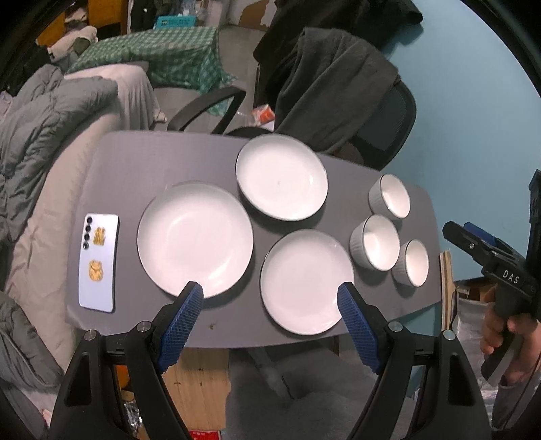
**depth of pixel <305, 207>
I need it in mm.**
It's 354 millimeters away.

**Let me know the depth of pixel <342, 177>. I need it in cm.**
Estimated at 42.3 centimeters.

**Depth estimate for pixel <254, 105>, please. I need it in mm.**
The camera is 1179 millimeters from pixel <254, 105>.

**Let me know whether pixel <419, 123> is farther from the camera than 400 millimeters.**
yes

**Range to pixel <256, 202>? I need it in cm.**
Estimated at 33.2 centimeters.

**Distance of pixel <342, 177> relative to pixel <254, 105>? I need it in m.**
I get 1.054 meters.

